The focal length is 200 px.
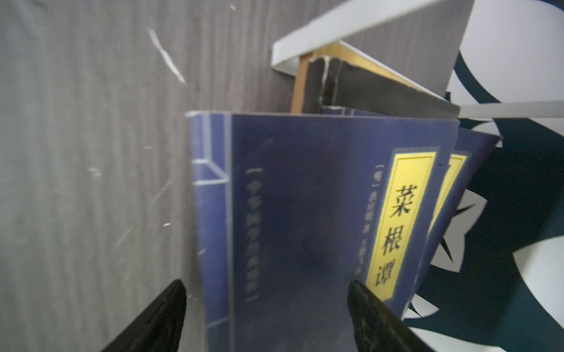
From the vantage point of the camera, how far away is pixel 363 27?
70mm

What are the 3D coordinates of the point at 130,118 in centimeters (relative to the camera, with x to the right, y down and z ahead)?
(-6.7, -2.7, 9.5)

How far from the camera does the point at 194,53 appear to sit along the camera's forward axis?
102 mm

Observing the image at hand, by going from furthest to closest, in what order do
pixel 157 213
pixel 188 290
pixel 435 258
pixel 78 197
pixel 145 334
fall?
pixel 435 258, pixel 188 290, pixel 157 213, pixel 78 197, pixel 145 334

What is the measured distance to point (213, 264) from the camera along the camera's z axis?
6.3 cm

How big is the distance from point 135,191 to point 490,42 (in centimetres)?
42.3

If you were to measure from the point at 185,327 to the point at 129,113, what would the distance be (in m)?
0.14

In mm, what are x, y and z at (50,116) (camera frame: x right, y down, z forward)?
(-90, -24, 81)

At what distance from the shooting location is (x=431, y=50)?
0.718ft

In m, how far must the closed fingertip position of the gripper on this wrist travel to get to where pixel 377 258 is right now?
0.06

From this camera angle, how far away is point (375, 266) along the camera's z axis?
11.0 centimetres

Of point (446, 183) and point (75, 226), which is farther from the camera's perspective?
point (446, 183)

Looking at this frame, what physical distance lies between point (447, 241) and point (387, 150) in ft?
1.03

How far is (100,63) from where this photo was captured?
8.5cm

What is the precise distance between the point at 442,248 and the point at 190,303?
1.173 feet

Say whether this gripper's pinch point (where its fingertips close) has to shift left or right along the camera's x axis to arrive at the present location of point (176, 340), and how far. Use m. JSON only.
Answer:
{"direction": "left", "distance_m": 0.040}

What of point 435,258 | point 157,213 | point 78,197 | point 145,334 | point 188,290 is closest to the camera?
point 145,334

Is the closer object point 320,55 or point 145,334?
point 145,334

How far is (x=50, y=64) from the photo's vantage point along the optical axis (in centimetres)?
7.8

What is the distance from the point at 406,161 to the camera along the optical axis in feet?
0.32

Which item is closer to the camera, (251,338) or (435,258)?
(251,338)

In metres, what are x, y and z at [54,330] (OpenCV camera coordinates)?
(-0.110, 0.073, 0.101)

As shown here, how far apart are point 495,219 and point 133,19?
40.8 centimetres

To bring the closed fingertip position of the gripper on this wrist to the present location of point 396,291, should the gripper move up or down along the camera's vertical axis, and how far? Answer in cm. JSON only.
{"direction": "down", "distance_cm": 1.9}

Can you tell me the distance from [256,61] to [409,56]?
0.18 m

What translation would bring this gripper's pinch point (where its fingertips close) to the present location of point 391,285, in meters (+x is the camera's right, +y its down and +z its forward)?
(0.078, 0.014, 0.031)

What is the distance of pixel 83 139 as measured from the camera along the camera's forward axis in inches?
3.47
